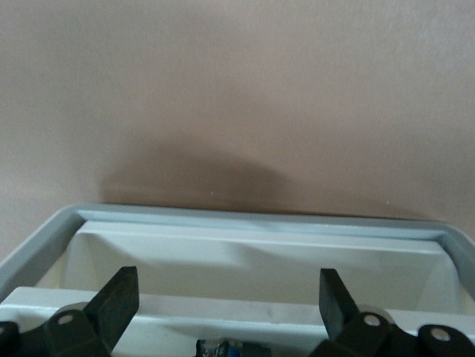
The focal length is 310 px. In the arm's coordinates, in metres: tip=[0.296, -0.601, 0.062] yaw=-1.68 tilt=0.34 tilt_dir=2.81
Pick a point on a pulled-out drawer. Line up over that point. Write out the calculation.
Pulled-out drawer: at (254, 249)
Going straight down, the gripper lands at: (229, 285)
Offset right in the picture ≈ 0.011 m
Offset up in the picture ≈ -0.010 m, ignoring height (the point only appears above the landing spot because of the viewpoint)
Picture right, in the arm's axes = (cos(yaw), sin(yaw)) = (cos(-1.68), sin(-1.68)) = (-0.109, -0.994)
Picture up, in the arm's axes = (-sin(yaw), cos(yaw)) = (0.994, -0.109)
Move = offset right × picture right + offset up × picture up = 0.011 × (-0.109, -0.994) + (-0.010) × (0.994, -0.109) = (-0.011, -0.010) m
Target = tip + move = (0.296, -0.601) + (-0.011, -0.010) = (0.285, -0.611) m
Distance to move = √((-0.011)² + (-0.010)²) = 0.015 m
Lined up already (within 0.02 m)? 0.015 < 0.02, so yes
